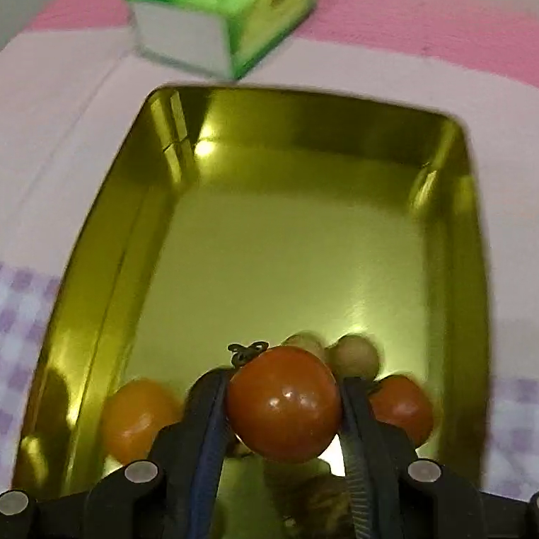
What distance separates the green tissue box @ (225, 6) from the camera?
24.3 centimeters.
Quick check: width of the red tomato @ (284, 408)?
It measures about 2.9 centimeters.
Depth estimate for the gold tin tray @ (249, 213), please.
24.0 centimeters or so.
